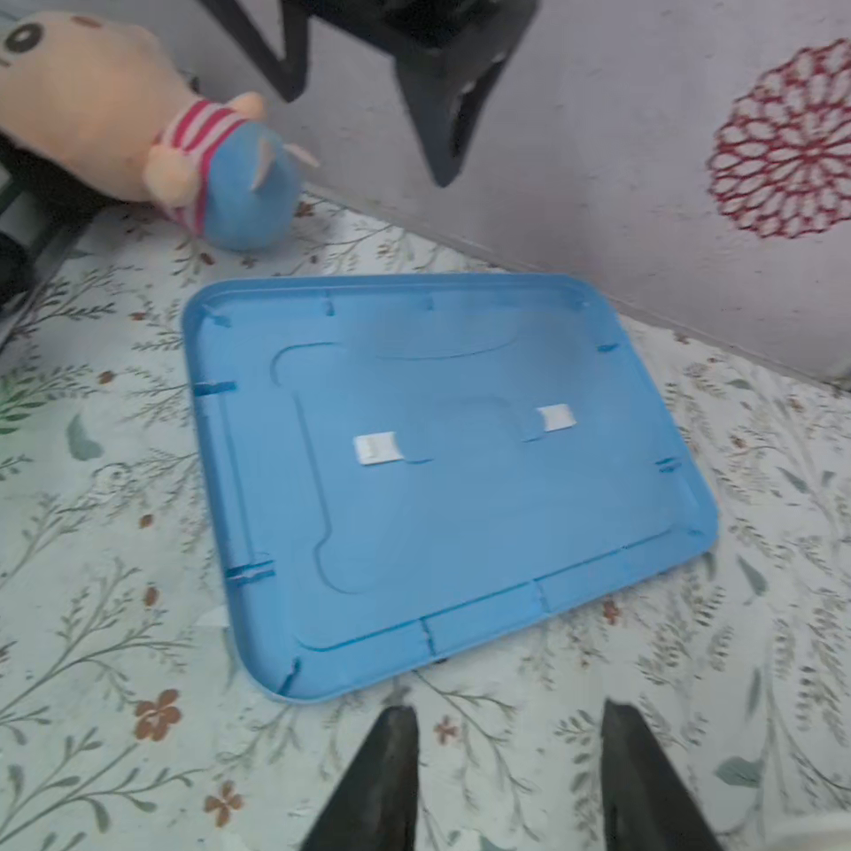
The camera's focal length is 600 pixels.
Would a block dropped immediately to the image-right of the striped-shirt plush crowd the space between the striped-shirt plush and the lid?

Yes.

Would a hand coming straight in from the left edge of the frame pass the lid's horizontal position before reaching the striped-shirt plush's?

No.

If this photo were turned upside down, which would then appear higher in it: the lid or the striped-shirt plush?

The lid.

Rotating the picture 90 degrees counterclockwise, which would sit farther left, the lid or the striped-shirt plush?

The striped-shirt plush.

